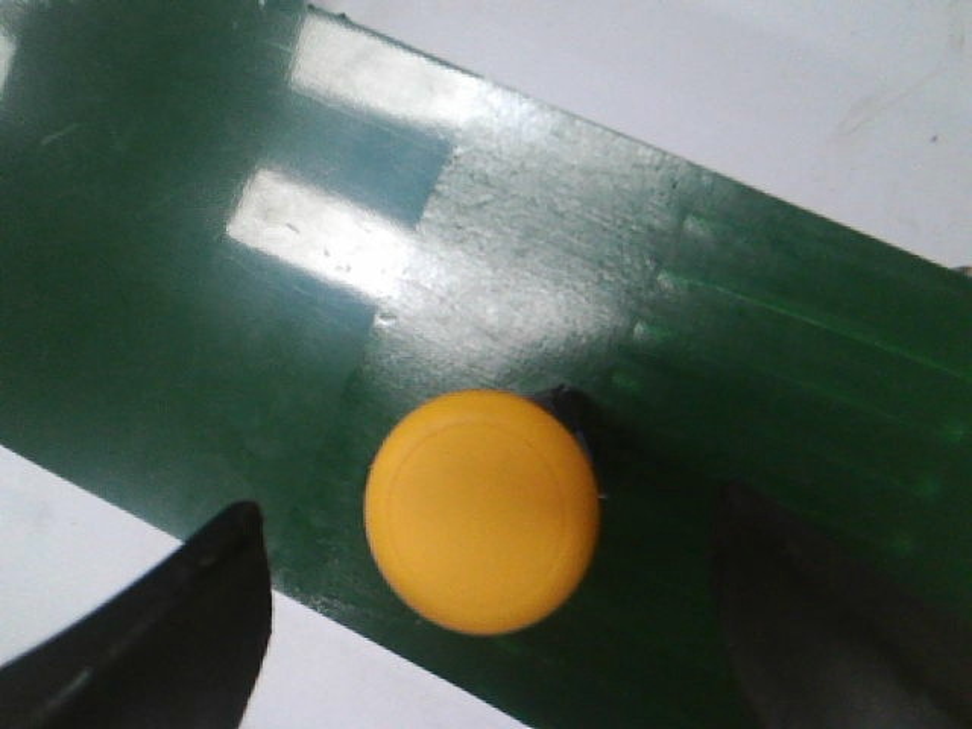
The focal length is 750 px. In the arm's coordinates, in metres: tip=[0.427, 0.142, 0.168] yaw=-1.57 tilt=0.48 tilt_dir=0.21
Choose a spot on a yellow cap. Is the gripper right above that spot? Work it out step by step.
Yellow cap: at (482, 509)
Where the gripper would land: (500, 552)
Offset right in the picture ≈ -0.001 m
Offset up in the picture ≈ 0.009 m
Picture right, in the arm's axes = (cos(yaw), sin(yaw)) = (cos(-1.57), sin(-1.57)) = (0.001, -1.000)
Picture up, in the arm's axes = (-sin(yaw), cos(yaw)) = (1.000, 0.001)
Move = offset right * picture right + offset up * picture up = -0.001 * (0.001, -1.000) + 0.009 * (1.000, 0.001) = (0.009, 0.001) m
New position = tip + move = (0.427, 0.142) + (0.009, 0.001) = (0.436, 0.143) m
Distance to move = sqrt(0.009^2 + 0.001^2) = 0.009 m
Lined up (within 0.02 m)? 0.009 < 0.02, so yes
